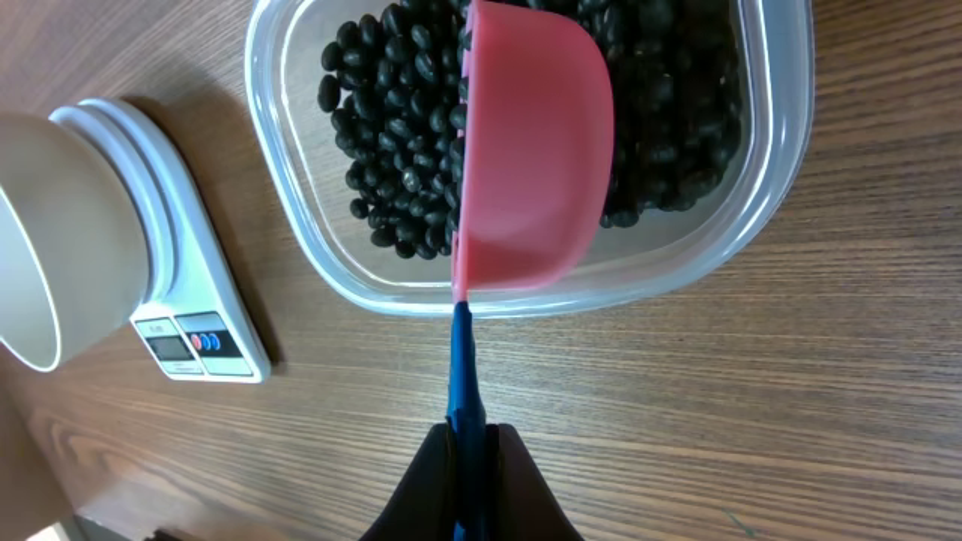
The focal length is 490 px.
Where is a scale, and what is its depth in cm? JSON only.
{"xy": [191, 320], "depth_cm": 35.9}
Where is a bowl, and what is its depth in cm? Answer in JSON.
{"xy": [647, 260], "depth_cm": 12.3}
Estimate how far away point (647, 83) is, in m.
0.138
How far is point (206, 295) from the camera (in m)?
0.334
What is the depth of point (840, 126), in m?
0.149
